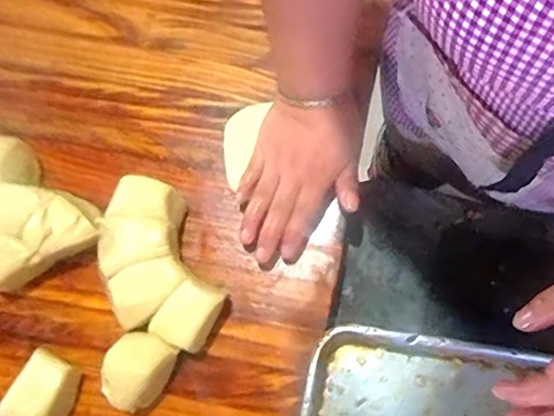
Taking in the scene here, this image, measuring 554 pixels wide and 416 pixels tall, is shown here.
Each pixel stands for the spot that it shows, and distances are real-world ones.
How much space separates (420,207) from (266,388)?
0.249 metres

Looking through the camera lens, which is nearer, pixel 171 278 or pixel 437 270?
pixel 171 278

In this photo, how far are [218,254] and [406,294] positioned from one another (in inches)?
7.89

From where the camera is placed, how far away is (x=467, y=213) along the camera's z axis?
1.857ft

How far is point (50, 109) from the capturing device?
0.590 metres

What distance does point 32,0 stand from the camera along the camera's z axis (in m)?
0.627

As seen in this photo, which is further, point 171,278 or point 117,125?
point 117,125

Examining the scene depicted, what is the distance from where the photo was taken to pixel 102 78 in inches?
23.31

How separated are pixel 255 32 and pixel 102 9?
17.4 centimetres

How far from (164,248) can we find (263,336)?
0.123m

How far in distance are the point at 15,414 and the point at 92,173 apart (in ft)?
0.750

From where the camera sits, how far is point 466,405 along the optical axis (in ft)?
1.658

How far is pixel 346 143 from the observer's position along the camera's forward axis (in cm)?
49.4

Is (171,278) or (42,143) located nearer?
(171,278)

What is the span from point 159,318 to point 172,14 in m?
0.328

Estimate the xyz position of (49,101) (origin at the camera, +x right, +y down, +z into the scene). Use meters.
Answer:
(-0.237, -0.111, 0.592)

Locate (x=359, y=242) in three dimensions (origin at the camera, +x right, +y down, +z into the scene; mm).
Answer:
(90, 38, 581)

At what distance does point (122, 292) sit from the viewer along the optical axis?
50.4cm

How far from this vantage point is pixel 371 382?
525 millimetres

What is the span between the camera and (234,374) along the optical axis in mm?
510

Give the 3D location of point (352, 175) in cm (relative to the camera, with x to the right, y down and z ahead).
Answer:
(7.3, -3.1, 50.9)
